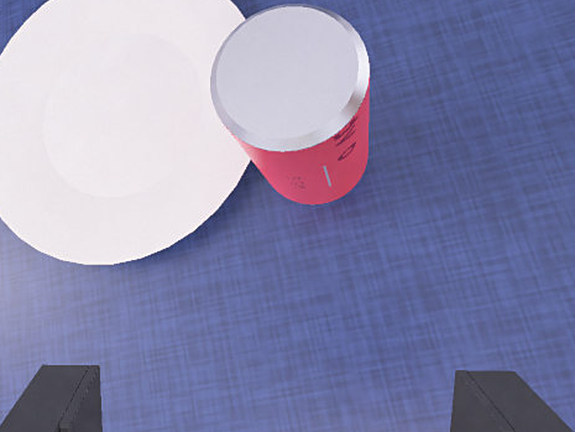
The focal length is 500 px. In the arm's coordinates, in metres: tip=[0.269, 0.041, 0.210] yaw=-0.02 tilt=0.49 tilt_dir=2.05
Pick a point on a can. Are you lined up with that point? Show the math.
Can: at (297, 99)
Spot straight below the gripper: (328, 347)
Offset right in the picture ≈ 0.001 m
Offset up in the picture ≈ 0.102 m
Picture right, in the arm's axes = (cos(yaw), sin(yaw)) = (cos(-0.02), sin(-0.02)) = (1.000, -0.020)
Picture up, in the arm's axes = (-sin(yaw), cos(yaw)) = (0.020, 1.000)
Move = offset right × picture right + offset up × picture up = 0.001 × (1.000, -0.020) + 0.102 × (0.020, 1.000) = (0.003, 0.102) m
Target = tip + move = (0.269, 0.041) + (0.003, 0.102) = (0.272, 0.143) m
Distance to move = √(0.003² + 0.102²) = 0.102 m
Lined up (within 0.02 m)? 0.102 ≥ 0.02, so no
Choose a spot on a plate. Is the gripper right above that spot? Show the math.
Plate: at (111, 118)
Spot straight below the gripper: (328, 347)
Offset right in the picture ≈ -0.146 m
Offset up in the picture ≈ 0.150 m
Picture right, in the arm's axes = (cos(yaw), sin(yaw)) = (cos(-0.02), sin(-0.02)) = (1.000, -0.020)
Picture up, in the arm's axes = (-sin(yaw), cos(yaw)) = (0.020, 1.000)
Move = offset right × picture right + offset up × picture up = -0.146 × (1.000, -0.020) + 0.150 × (0.020, 1.000) = (-0.143, 0.153) m
Target = tip + move = (0.269, 0.041) + (-0.143, 0.153) = (0.126, 0.194) m
Distance to move = √((-0.143)² + 0.153²) = 0.209 m
Lined up (within 0.02 m)? 0.209 ≥ 0.02, so no
